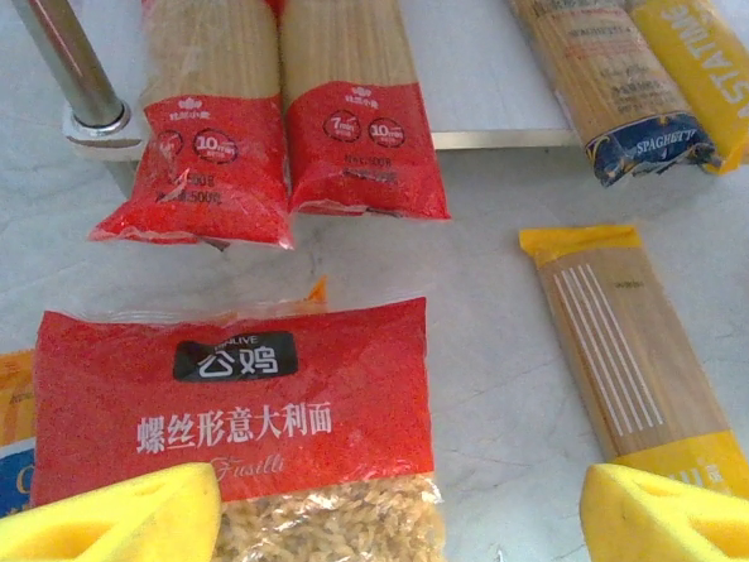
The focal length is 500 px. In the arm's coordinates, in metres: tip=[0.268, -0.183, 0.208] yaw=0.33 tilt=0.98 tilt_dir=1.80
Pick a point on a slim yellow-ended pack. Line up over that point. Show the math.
Slim yellow-ended pack: pixel (748, 116)
Going straight down, the gripper lands at: (351, 543)
Offset right in the image ≈ 0.232 m
Offset up in the image ≈ 0.236 m
Image right, in the arm's axes = (cos(yaw), sin(yaw)) = (cos(0.33), sin(0.33)) = (0.946, 0.324)
Image up, in the arm's axes = (-sin(yaw), cos(yaw)) = (-0.324, 0.946)
Move = offset right × image right + offset up × image up = 0.232 × (0.946, 0.324) + 0.236 × (-0.324, 0.946) = (0.143, 0.298) m
Target = tip + move = (0.268, -0.183) + (0.143, 0.298) = (0.411, 0.115) m
Length of the move = √(0.143² + 0.298²) = 0.331 m
Lined up before moving (within 0.02 m)? 0.331 ≥ 0.02, so no
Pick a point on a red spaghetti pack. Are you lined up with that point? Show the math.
Red spaghetti pack: pixel (211, 173)
Going straight down, the gripper lands at: (351, 543)
Offset right in the image ≈ -0.074 m
Offset up in the image ≈ 0.149 m
Image right, in the arm's axes = (cos(yaw), sin(yaw)) = (cos(0.33), sin(0.33)) = (0.946, 0.324)
Image up, in the arm's axes = (-sin(yaw), cos(yaw)) = (-0.324, 0.946)
Move = offset right × image right + offset up × image up = -0.074 × (0.946, 0.324) + 0.149 × (-0.324, 0.946) = (-0.118, 0.117) m
Target = tip + move = (0.268, -0.183) + (-0.118, 0.117) = (0.150, -0.066) m
Length of the move = √((-0.118)² + 0.117²) = 0.166 m
Lined up (within 0.02 m)? 0.166 ≥ 0.02, so no
